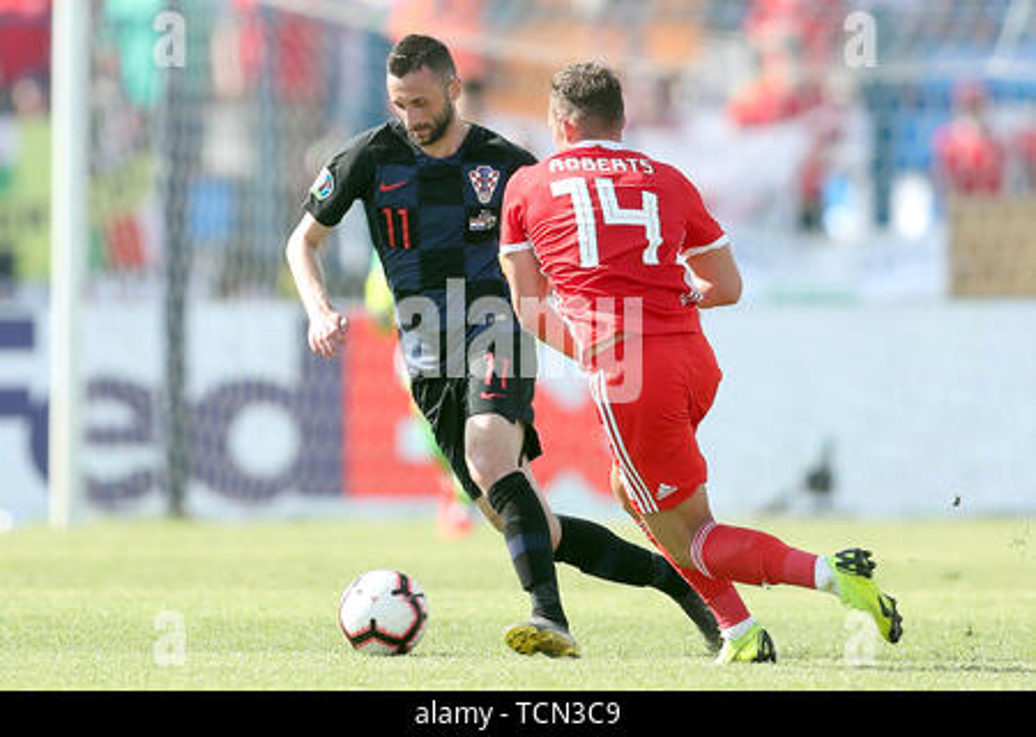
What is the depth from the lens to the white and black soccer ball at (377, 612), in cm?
1243.0
